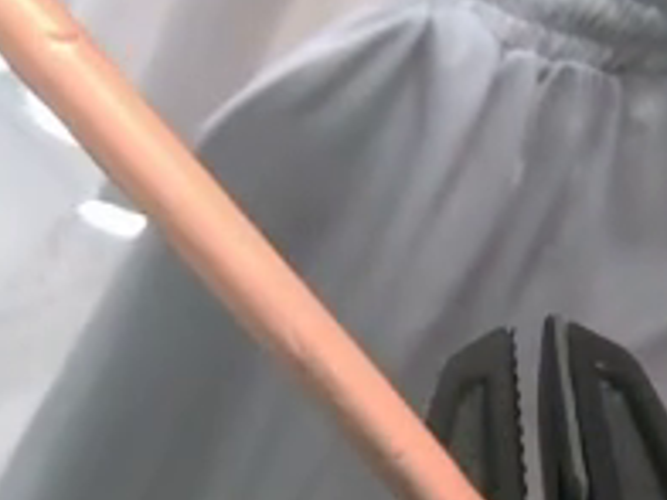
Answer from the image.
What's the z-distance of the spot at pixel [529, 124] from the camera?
About 16.9 in

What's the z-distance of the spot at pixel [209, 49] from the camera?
About 60.8 in

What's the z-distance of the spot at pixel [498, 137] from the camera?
About 16.8 in

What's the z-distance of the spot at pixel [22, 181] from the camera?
About 66.9 in

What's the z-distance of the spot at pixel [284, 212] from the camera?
About 17.1 in

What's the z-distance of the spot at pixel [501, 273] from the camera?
About 18.7 in

